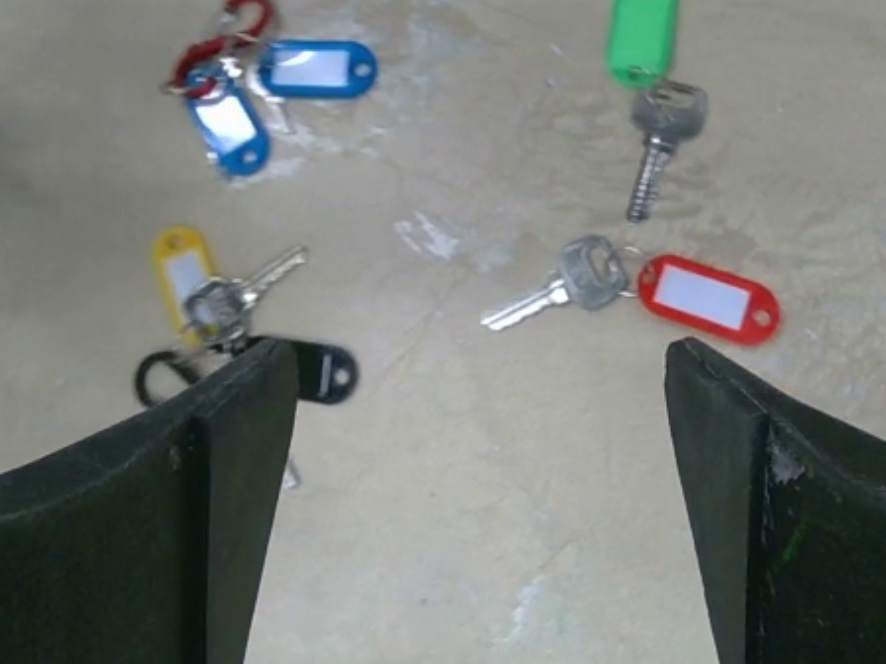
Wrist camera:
1. Someone behind the camera is looking at the red tag at x=720, y=303. Which way should they turn their head to see the yellow-tagged key at x=180, y=251, left or right?
left
2. Suppose a robot labels objects in order along a horizontal pass, and the silver key at x=588, y=277 gets a later label than the yellow-tagged key at x=180, y=251. Did it start at the right or left?
left
3. If this photo were rotated 90 degrees counterclockwise, would the red tag at x=720, y=303 end up nearer the bottom or top?
top
